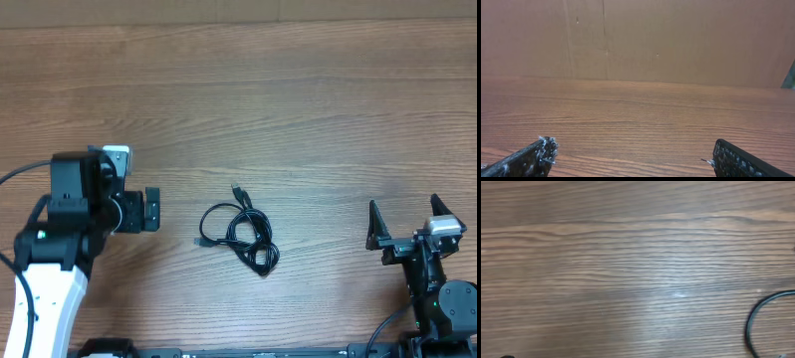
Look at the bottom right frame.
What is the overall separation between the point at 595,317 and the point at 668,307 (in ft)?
0.229

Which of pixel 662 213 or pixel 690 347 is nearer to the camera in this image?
pixel 690 347

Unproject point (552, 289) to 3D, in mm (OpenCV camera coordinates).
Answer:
(-81, 19, 253)

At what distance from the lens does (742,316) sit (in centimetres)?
25.2

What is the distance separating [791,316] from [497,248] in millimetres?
297

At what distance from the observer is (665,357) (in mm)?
244

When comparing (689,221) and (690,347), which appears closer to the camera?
(690,347)

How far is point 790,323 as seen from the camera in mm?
252

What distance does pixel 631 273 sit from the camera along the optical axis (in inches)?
10.10

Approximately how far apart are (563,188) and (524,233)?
0.059 meters

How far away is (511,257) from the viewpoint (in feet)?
0.843

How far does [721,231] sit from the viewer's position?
265 mm

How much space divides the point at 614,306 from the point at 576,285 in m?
0.042

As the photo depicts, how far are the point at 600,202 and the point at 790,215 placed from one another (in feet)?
0.652

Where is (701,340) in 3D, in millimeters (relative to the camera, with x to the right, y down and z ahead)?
(61, 69, 247)

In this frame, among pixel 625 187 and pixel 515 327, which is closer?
pixel 515 327

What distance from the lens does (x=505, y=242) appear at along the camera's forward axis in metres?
0.259

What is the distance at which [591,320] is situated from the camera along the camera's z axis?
9.79 inches

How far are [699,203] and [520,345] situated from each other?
0.728ft

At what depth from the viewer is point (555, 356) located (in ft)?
0.796

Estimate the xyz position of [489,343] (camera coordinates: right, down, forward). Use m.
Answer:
(-0.137, 0.068, 0.244)
